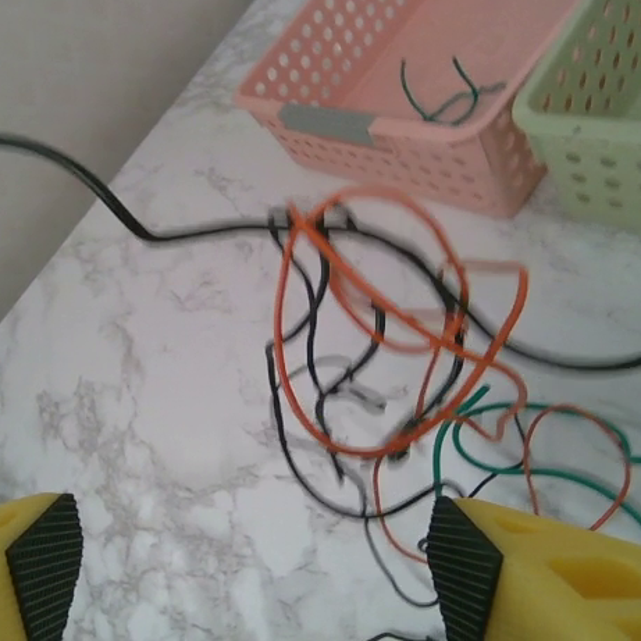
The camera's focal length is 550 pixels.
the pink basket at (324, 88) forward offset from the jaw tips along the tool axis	41.0cm
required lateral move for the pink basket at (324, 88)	Right
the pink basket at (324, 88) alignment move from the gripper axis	5.5cm to the right and 4.2cm up
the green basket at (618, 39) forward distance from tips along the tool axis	24.0cm
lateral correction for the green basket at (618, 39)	Right
